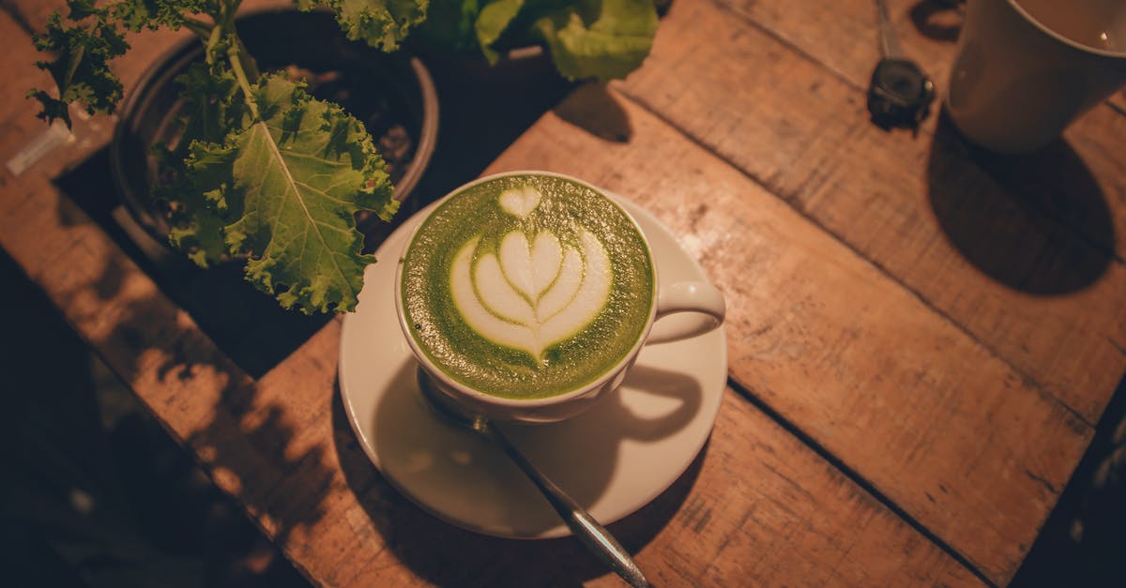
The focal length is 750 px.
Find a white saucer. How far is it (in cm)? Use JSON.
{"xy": [563, 451], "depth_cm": 29.6}
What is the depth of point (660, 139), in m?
0.378
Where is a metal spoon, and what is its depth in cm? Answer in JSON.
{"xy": [544, 485], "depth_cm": 27.9}
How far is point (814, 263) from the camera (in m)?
0.354
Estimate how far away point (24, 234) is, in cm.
34.4
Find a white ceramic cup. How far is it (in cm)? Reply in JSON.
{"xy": [660, 326], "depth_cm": 28.5}
